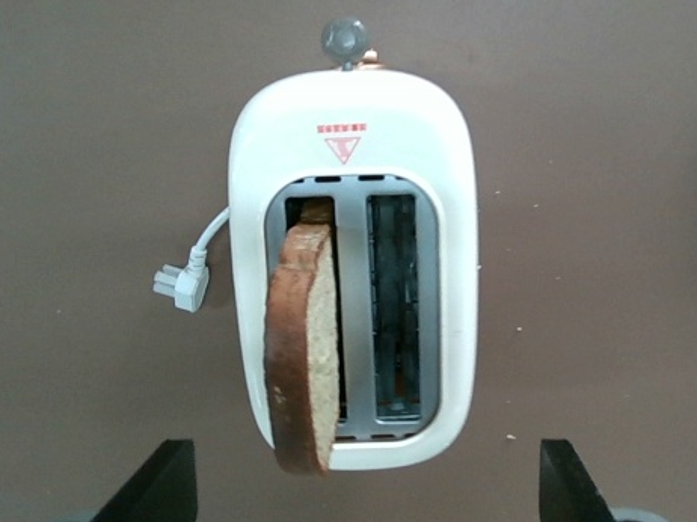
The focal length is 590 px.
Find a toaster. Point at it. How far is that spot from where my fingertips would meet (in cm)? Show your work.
Where the fingertips would meet: pixel (369, 452), depth ≈ 16.4 cm
Toaster: pixel (356, 151), depth ≈ 29.0 cm
Forward = object depth − fingertip depth = 29.0 − 16.4 = 12.6 cm
Right of the fingertips ≈ -1.4 cm
Down from the fingertips ≈ -10.2 cm
Distance = √(forward² + right² + down²) = √(12.6² + (-1.4)² + (-10.2)²) = 16.3 cm
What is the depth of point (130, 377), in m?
0.49
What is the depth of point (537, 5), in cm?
43.0
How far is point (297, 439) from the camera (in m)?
0.25
